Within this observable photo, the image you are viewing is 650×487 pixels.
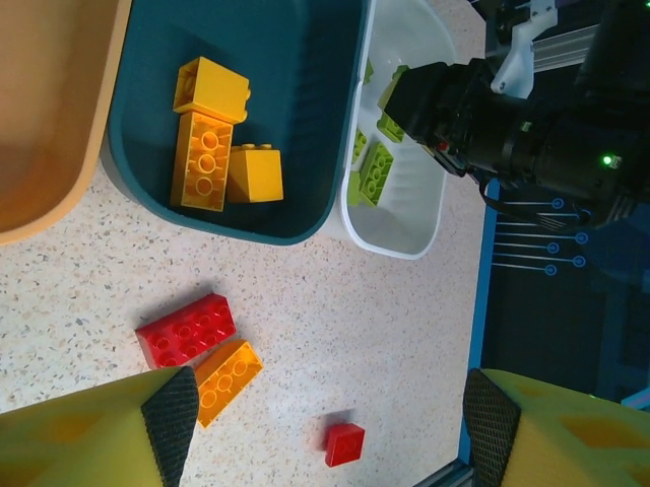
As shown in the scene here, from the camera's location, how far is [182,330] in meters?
0.274

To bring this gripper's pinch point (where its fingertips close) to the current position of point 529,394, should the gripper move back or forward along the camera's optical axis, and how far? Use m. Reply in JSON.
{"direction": "back", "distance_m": 0.019}

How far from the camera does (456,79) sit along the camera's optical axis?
303 mm

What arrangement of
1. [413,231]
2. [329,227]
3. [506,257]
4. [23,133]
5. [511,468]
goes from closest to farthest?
[511,468]
[23,133]
[329,227]
[413,231]
[506,257]

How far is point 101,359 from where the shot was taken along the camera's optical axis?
25.7 centimetres

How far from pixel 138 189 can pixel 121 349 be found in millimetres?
125

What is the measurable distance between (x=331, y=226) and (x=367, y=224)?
9.8 cm

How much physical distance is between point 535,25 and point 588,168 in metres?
0.128

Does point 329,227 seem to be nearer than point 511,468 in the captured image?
No

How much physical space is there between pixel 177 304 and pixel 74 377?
77 millimetres

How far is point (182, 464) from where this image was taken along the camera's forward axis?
0.087 m

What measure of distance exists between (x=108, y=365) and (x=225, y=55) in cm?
24.0

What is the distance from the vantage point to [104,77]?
0.621 ft

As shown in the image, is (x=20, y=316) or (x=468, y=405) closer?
(x=468, y=405)

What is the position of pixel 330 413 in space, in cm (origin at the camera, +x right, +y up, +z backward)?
(0.6, -18.2, -41.9)

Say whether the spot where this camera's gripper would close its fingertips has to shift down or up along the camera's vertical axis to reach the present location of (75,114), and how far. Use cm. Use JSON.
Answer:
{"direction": "up", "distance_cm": 10.2}

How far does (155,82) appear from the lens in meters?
0.267

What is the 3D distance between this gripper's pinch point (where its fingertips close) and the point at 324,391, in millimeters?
339

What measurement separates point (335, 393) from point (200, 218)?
0.246 meters

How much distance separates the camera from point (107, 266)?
0.256m

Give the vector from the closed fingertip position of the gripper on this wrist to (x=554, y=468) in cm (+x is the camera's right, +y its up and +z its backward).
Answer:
(3.3, 0.1, 3.5)

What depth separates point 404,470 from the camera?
1.750ft

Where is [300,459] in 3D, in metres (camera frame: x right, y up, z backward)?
(-0.025, -0.216, -0.392)

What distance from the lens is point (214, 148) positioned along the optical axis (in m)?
0.277

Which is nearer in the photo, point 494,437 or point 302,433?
point 494,437

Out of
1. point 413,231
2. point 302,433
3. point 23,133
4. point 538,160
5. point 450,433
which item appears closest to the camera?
point 23,133

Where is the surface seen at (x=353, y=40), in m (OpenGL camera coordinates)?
(0.023, 0.163, -0.316)
